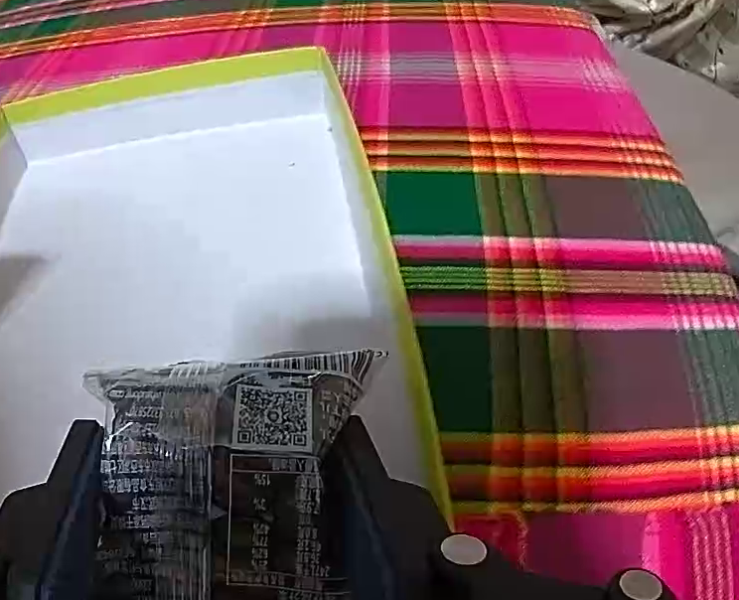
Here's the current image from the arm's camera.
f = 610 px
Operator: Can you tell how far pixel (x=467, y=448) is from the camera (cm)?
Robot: around 16.4cm
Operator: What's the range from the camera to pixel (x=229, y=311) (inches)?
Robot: around 7.6in
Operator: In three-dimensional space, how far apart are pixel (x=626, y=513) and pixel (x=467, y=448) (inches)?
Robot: around 2.0in
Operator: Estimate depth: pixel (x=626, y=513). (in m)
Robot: around 0.150m
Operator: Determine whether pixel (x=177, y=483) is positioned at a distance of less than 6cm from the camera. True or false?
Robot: false
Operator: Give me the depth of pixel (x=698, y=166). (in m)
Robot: around 0.542m
